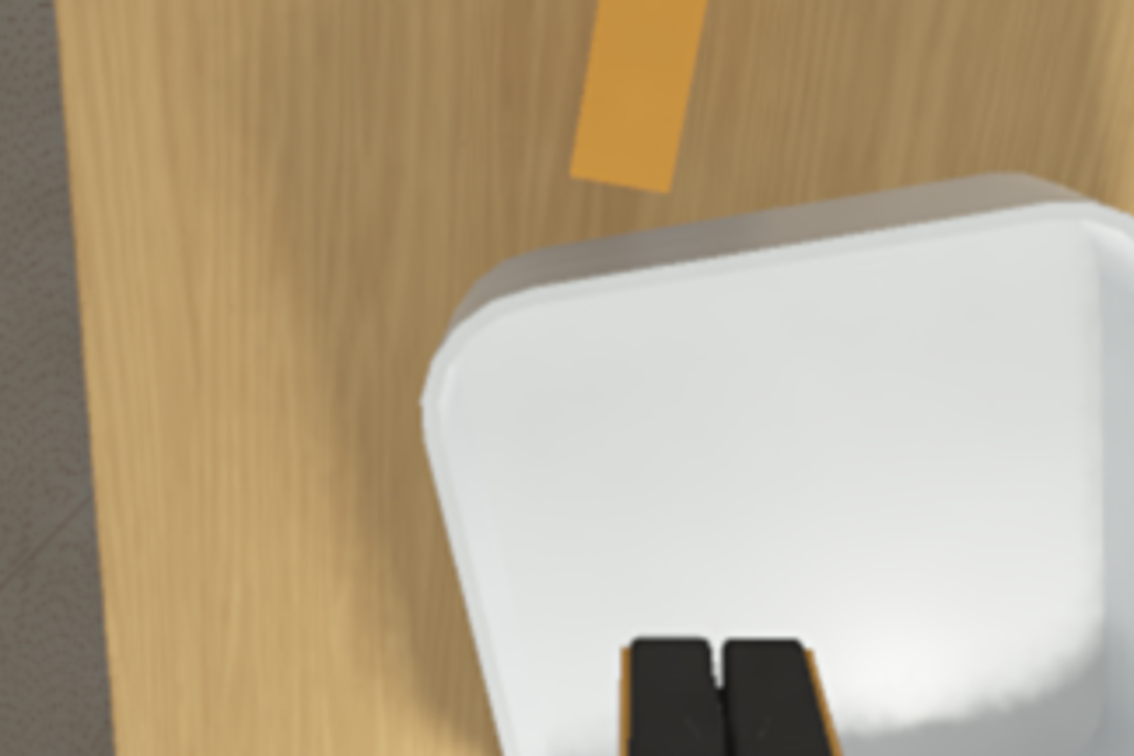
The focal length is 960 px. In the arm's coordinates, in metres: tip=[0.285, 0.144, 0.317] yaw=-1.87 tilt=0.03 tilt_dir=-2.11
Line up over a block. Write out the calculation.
Block: pixel (645, 40)
Where the gripper would land: (634, 206)
Error right in the image ≈ 0.001 m
Error up in the image ≈ 0.061 m
Image right, in the arm's axes = (cos(yaw), sin(yaw)) = (cos(-1.87), sin(-1.87)) = (-0.295, -0.956)
Image up, in the arm's axes = (-sin(yaw), cos(yaw)) = (0.956, -0.295)
Move = error right · image right + error up · image up = 0.001 · (-0.295, -0.956) + 0.061 · (0.956, -0.295) = (0.058, -0.019) m
Goal = tip + move = (0.285, 0.144) + (0.058, -0.019) = (0.343, 0.125) m
Distance to move = √(0.058² + (-0.019)²) = 0.061 m
Lined up already (within 0.02 m)? 0.061 ≥ 0.02, so no
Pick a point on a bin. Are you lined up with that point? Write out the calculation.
Bin: pixel (841, 512)
Where the gripper would land: (634, 206)
Error right in the image ≈ 0.085 m
Error up in the image ≈ -0.124 m
Image right, in the arm's axes = (cos(yaw), sin(yaw)) = (cos(-1.87), sin(-1.87)) = (-0.295, -0.956)
Image up, in the arm's axes = (-sin(yaw), cos(yaw)) = (0.956, -0.295)
Move = error right · image right + error up · image up = 0.085 · (-0.295, -0.956) + (-0.124) · (0.956, -0.295) = (-0.144, -0.045) m
Goal = tip + move = (0.285, 0.144) + (-0.144, -0.045) = (0.141, 0.099) m
Distance to move = √((-0.144)² + (-0.045)²) = 0.151 m
Lined up (within 0.02 m)? 0.151 ≥ 0.02, so no
